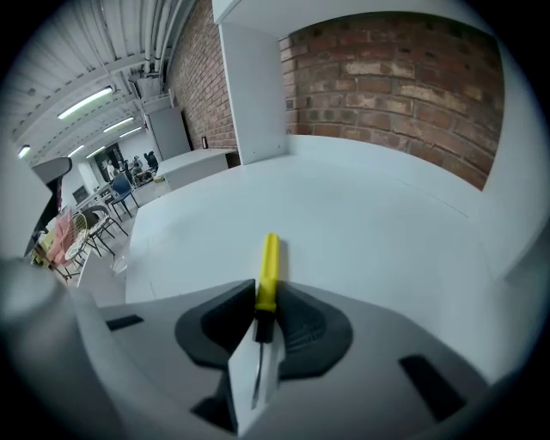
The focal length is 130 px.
Estimate the true distance between the spot near (x=268, y=266) and the surface at (x=378, y=290). I need it in centimetres. Just the number.
12.1

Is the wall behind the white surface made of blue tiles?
No, it's reddish-brown brick.

Estimate depth: the spot near (x=268, y=266). I need it in centimetres. Just the number.
11.9

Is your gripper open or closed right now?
My gripper is closed around a slim object.

How far away does the surface at (x=253, y=160) sit from the point where this was shot (centimetres)? Just the number.
45.7

Depth ordering question: the surface at (x=378, y=290) in front of the surface at (x=174, y=146) relative to the camera? (Y/N)
Y.

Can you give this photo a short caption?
Gripper holding a yellow object over a white surface

